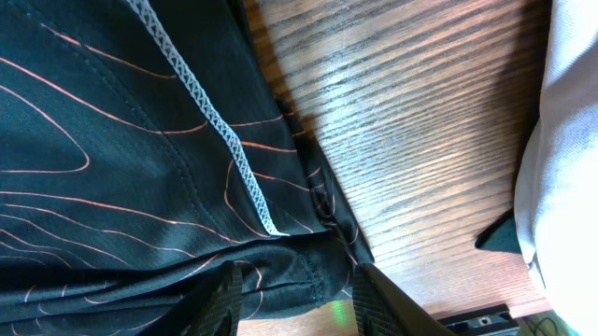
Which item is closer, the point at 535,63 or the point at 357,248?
the point at 535,63

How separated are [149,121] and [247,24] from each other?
39mm

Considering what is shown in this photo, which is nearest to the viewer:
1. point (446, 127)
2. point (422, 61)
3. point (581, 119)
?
point (581, 119)

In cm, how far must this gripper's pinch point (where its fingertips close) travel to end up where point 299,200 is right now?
2.7

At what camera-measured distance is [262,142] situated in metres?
0.095

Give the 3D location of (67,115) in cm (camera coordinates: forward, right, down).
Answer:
(8.4, -6.4, -1.4)

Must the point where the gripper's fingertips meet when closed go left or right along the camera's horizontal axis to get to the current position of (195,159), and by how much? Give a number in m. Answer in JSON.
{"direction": "left", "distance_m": 0.032}

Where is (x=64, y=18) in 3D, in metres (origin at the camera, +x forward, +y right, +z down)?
(0.069, -0.053, -0.034)

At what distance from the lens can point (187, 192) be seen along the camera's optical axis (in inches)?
4.13

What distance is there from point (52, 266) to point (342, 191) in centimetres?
13.0

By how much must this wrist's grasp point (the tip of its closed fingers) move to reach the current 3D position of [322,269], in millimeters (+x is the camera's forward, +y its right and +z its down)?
(38, 12, 10)

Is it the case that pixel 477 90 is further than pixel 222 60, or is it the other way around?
pixel 477 90

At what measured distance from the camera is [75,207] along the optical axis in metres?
0.108

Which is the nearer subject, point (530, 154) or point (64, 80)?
point (64, 80)

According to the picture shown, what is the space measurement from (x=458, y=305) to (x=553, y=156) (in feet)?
0.743

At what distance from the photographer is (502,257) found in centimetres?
19.8

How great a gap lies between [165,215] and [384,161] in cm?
8.6

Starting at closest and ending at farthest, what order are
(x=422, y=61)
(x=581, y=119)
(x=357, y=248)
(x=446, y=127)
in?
(x=581, y=119) < (x=422, y=61) < (x=446, y=127) < (x=357, y=248)

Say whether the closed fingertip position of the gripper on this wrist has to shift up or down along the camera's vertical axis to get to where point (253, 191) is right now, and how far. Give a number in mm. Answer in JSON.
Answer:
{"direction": "up", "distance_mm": 26}

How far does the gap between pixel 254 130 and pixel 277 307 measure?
0.307 ft

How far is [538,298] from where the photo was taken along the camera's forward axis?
26.8 centimetres

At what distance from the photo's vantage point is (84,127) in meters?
0.087

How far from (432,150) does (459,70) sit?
0.113 ft

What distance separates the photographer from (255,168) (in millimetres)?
100

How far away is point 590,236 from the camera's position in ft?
0.277

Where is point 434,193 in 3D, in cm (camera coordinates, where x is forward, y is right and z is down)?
(14.0, 6.4, 1.2)

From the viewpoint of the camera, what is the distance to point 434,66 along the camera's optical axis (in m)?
0.093
